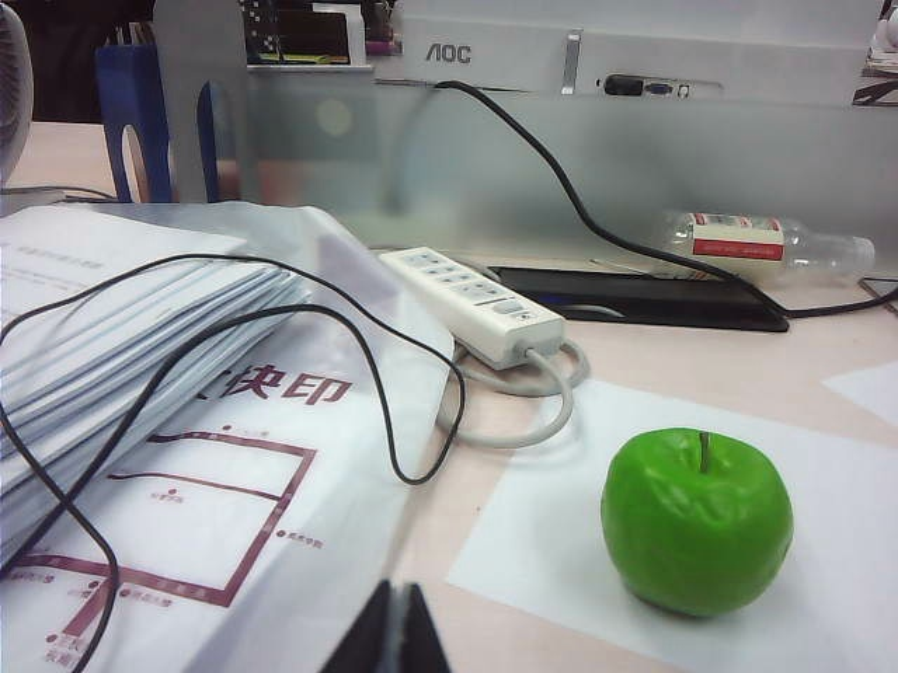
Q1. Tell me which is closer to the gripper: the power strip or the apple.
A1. The apple

